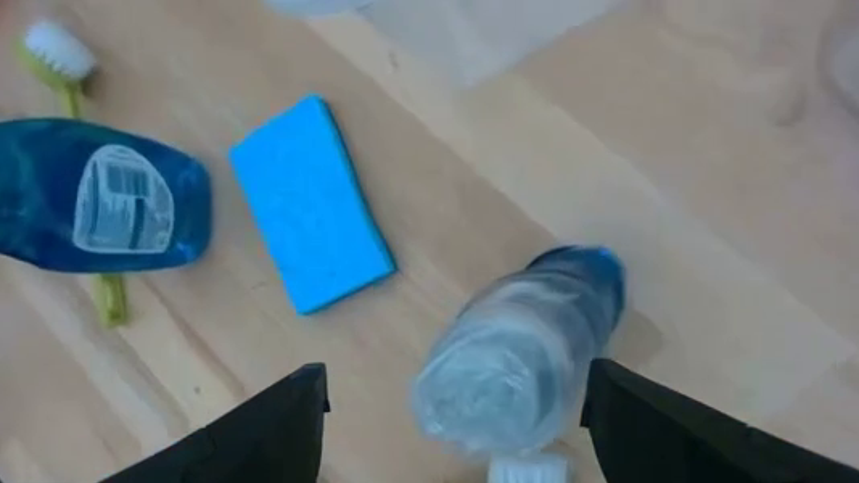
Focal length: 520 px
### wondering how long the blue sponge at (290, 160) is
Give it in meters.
0.104 meters

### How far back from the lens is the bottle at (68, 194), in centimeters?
23.6 centimeters

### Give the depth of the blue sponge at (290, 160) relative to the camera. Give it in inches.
11.0 inches

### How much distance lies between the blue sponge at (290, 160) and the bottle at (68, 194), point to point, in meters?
0.106 meters

